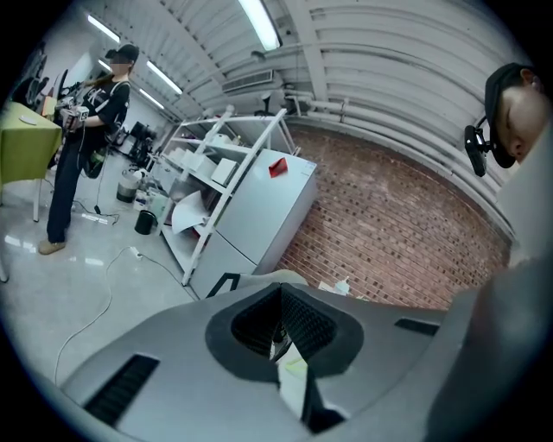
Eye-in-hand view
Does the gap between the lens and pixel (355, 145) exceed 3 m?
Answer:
no
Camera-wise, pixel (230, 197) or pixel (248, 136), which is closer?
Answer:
pixel (230, 197)
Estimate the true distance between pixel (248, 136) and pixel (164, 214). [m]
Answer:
approximately 1.63 m
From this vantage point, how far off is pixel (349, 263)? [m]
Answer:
approximately 1.21 m
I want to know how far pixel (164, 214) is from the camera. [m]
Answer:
approximately 1.48 m
